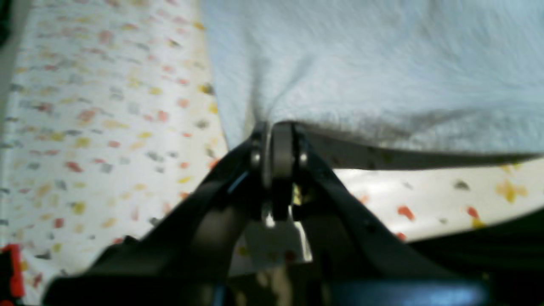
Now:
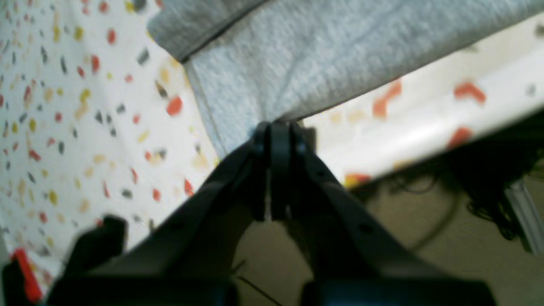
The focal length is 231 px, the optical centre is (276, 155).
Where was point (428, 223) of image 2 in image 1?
out of view
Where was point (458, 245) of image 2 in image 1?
out of view
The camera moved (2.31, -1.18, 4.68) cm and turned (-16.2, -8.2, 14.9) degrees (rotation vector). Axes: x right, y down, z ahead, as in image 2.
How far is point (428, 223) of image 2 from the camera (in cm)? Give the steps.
Match in image 1: out of view, so can't triangulate
Depth ~ 64.0 cm
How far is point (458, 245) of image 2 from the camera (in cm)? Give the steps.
Match in image 1: out of view, so can't triangulate
Depth ~ 62.0 cm
